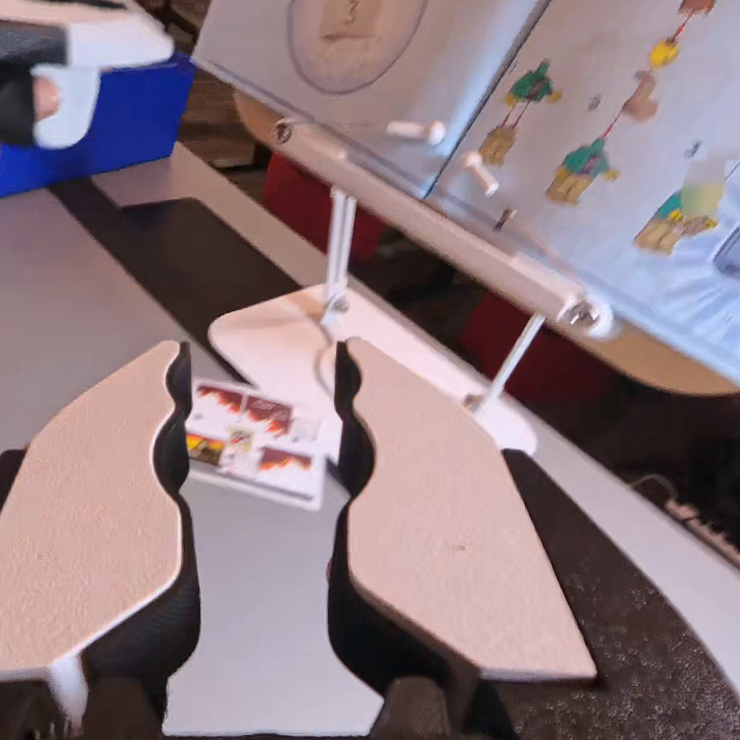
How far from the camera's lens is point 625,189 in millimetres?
267

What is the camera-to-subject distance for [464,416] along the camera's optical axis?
10.6 cm

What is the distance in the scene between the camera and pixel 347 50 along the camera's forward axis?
0.311m

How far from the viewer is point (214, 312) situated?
17.56 inches

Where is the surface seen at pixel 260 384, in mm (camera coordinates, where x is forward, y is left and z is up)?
(396, 81, -12)

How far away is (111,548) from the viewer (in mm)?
70

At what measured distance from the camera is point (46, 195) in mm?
484

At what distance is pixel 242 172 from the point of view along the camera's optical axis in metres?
2.459

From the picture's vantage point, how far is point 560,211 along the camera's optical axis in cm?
27.7

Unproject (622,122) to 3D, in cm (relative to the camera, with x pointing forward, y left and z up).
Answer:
(26.4, -10.0, 10.1)

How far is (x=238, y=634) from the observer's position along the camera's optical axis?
0.263m
